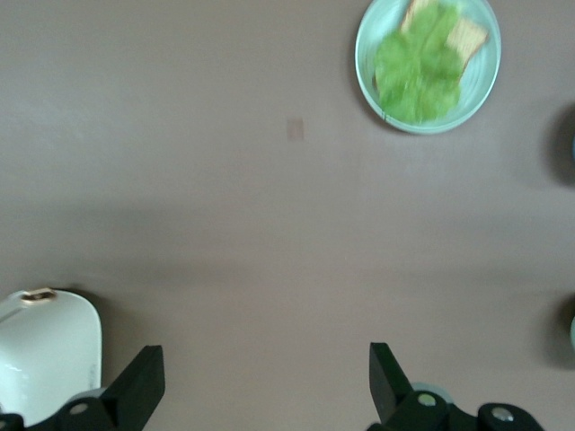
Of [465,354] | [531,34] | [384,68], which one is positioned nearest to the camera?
[384,68]

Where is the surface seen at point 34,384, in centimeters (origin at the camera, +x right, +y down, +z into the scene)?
(-28.1, 18.2, 37.9)

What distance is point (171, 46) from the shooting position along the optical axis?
468 mm

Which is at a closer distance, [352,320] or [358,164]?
[358,164]

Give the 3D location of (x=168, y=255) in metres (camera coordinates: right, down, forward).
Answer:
(-0.178, 0.053, 0.508)

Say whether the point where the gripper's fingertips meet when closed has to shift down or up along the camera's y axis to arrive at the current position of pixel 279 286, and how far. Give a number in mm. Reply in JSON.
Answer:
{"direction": "down", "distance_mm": 39}

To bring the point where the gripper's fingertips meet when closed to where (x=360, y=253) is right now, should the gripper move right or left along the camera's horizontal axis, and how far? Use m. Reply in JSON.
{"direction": "right", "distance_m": 0.116}

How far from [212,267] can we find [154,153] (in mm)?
182

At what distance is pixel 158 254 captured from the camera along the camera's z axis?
50.7cm

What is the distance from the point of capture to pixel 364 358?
54.7cm

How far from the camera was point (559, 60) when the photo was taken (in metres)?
0.495

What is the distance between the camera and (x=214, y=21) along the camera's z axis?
46.6cm

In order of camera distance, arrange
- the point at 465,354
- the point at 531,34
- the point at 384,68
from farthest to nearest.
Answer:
the point at 465,354 → the point at 531,34 → the point at 384,68

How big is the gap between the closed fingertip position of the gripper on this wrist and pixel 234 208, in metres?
0.354

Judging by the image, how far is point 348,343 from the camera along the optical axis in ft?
1.777

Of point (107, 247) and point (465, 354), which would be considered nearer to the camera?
point (107, 247)

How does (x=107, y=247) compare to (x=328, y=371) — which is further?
(x=328, y=371)

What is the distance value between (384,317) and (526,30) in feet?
1.514

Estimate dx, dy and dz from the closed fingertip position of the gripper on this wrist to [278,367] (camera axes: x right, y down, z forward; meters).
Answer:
(-0.007, 0.170, 0.378)

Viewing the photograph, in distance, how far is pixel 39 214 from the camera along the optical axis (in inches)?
19.37

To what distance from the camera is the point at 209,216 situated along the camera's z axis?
50.2 centimetres

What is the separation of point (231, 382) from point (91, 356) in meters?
0.206

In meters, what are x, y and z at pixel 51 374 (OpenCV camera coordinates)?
(-0.279, 0.182, 0.403)

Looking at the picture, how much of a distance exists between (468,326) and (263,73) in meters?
0.494

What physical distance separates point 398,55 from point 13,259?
60.8 cm

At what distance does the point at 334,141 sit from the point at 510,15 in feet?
0.986

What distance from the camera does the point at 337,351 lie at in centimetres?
54.3
